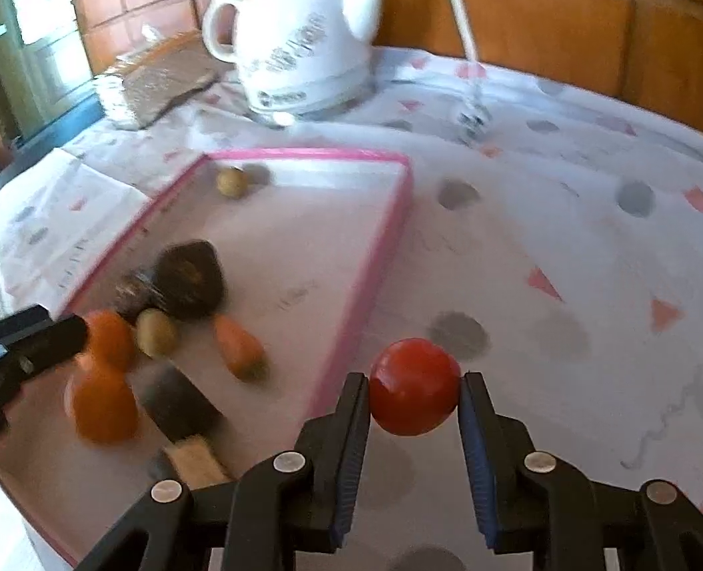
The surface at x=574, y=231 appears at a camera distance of 9 inches.
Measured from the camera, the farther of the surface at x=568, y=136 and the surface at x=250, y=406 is the surface at x=568, y=136.
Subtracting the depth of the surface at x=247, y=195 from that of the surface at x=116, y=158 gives 6 inches.
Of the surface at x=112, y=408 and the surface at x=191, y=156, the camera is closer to the surface at x=112, y=408.
